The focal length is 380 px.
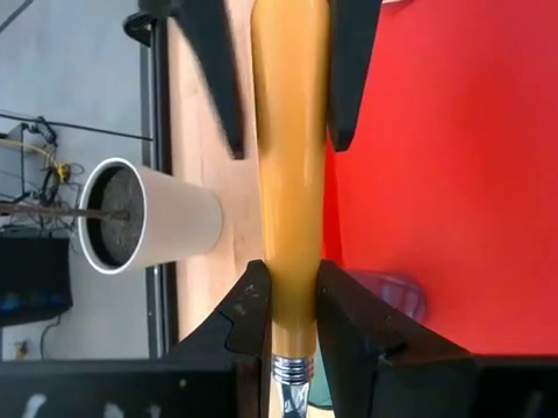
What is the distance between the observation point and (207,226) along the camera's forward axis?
476 millimetres

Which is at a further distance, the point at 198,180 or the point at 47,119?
the point at 47,119

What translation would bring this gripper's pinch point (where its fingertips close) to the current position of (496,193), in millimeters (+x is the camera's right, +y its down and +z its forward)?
(183, -34, 223)

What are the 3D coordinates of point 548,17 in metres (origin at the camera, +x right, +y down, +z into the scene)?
(0.224, -0.160, 0.321)

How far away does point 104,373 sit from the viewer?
0.034 metres

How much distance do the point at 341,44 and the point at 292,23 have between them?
0.013m

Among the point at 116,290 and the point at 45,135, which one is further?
the point at 45,135

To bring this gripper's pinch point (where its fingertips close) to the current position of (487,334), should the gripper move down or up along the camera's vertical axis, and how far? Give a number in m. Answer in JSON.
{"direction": "down", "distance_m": 0.088}

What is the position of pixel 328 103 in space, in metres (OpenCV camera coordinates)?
(0.012, -0.026, 0.094)

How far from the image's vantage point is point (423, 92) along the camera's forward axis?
374mm

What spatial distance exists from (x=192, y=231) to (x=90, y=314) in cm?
208.4

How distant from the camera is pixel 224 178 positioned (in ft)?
1.679

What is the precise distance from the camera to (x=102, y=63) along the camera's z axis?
88.25 inches

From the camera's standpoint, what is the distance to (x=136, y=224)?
42.8 centimetres

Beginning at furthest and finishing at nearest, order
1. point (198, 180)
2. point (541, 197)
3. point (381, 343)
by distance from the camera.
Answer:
point (198, 180) > point (541, 197) > point (381, 343)

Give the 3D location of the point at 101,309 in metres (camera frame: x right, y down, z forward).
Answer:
(-1.023, 0.580, 2.115)

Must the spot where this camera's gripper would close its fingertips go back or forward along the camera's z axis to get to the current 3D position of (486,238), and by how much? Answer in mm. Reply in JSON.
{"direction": "forward", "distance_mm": 225}

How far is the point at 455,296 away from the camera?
0.344 metres

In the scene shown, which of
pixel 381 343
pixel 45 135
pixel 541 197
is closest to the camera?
pixel 381 343

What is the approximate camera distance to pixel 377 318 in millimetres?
68

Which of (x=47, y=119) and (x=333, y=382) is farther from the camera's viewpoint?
(x=47, y=119)

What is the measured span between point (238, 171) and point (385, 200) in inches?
7.92

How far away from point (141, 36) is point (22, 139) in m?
2.442

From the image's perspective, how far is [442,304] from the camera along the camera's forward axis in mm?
349

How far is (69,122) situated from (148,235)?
2459mm

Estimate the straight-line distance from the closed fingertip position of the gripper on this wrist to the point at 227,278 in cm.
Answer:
40.0

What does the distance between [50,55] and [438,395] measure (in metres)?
3.283
